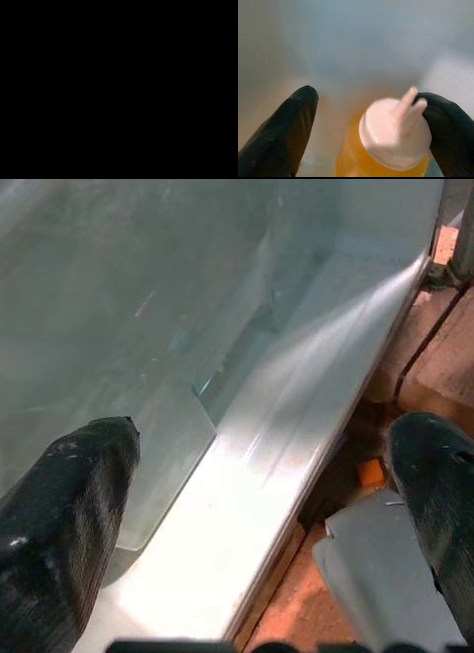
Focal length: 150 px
What is the true 3D distance from point [304, 105] to the yellow squeeze bottle at [386, 147]?
roughly 0.043 meters
How much distance separates the camera from point [298, 101]?
It's about 0.070 meters away.
What's the depth to the yellow squeeze bottle at [386, 147]?
It's roughly 0.067 meters from the lens.
What depth would a depth sensor at the camera report for point [394, 143]?
It's about 0.067 meters away.
Determine whether point [419, 108] is positioned at a distance of less than 0.1 meters from the camera.
yes
Quick one: depth of point [426, 152]?
0.074 meters, roughly.
What depth would a depth sensor at the camera report for point [304, 105]?
Its depth is about 0.072 meters.
